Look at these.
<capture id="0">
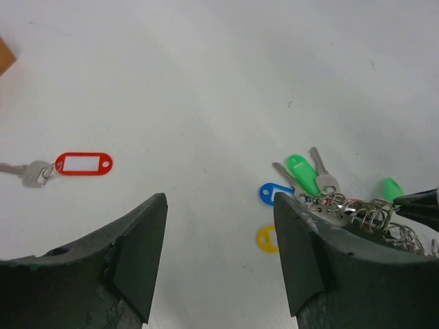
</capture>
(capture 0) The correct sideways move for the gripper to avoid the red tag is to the right.
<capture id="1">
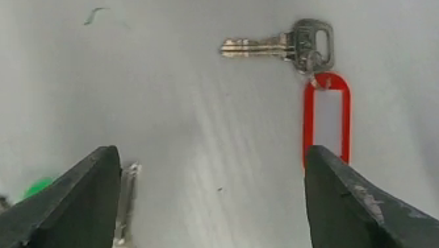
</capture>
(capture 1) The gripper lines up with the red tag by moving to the right.
